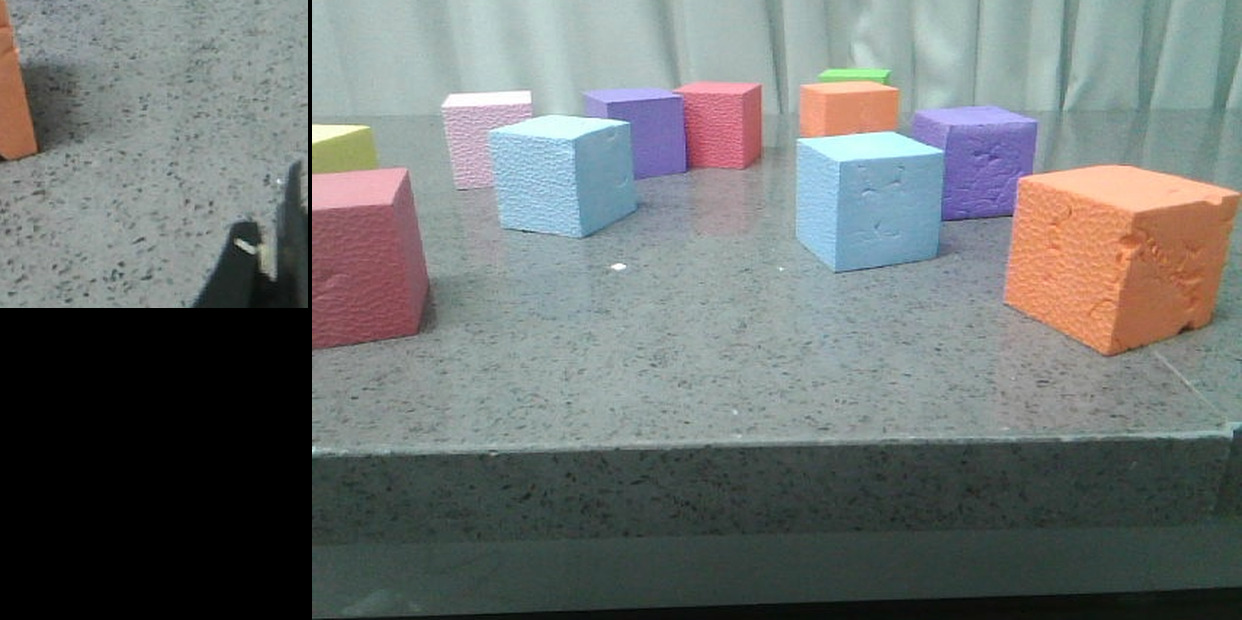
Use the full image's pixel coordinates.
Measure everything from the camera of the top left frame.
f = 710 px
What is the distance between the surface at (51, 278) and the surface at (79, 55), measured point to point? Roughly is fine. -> 12 cm
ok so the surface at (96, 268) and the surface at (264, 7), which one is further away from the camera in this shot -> the surface at (264, 7)
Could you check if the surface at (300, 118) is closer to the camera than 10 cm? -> no
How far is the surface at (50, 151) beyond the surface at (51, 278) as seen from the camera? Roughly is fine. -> 4 cm
